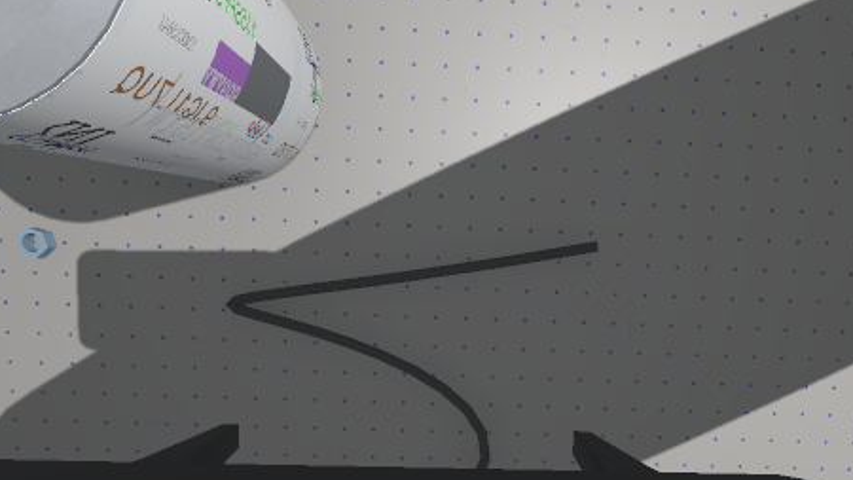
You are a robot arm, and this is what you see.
In this camera frame, the fingers aim at the can once they move up.
In this camera frame, the fingers aim at the nut once they move up.
In this camera frame, the fingers aim at the spot at (656, 126) once they move up.
In this camera frame, the fingers aim at the spot at (649, 277) once they move up.
